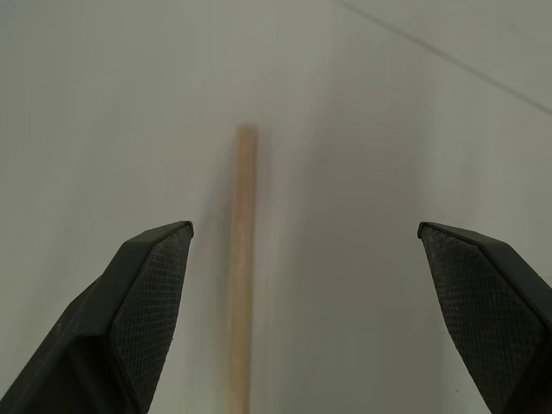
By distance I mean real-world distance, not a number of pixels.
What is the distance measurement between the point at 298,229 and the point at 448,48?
0.432 feet

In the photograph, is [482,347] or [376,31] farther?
[376,31]

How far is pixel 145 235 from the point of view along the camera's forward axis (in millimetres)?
81

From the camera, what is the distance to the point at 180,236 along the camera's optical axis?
0.09 meters

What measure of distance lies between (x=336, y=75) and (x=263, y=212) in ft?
0.26

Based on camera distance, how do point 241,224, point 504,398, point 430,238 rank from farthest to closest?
point 241,224, point 430,238, point 504,398

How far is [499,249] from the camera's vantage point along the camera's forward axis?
0.237 ft

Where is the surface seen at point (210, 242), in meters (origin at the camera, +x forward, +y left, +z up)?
(0.132, 0.025, -0.014)

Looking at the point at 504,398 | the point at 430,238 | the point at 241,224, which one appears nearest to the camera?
the point at 504,398

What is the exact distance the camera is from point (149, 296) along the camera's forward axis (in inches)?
2.75

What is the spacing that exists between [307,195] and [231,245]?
3.8 cm

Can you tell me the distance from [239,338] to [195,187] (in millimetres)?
60

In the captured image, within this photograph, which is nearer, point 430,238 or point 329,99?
point 430,238

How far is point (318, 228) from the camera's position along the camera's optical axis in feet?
0.47

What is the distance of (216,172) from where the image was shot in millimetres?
140

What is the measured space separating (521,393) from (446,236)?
37mm

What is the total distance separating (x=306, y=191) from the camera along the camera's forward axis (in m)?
0.14

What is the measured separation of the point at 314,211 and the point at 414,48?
10.7 cm

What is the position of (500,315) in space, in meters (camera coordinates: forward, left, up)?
(0.065, -0.044, -0.021)

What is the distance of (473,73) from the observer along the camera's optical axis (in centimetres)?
17.8

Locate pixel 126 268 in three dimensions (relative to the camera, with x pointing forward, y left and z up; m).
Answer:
(0.067, 0.029, -0.012)

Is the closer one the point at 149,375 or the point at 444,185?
the point at 149,375

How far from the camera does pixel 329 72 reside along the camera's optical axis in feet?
0.54
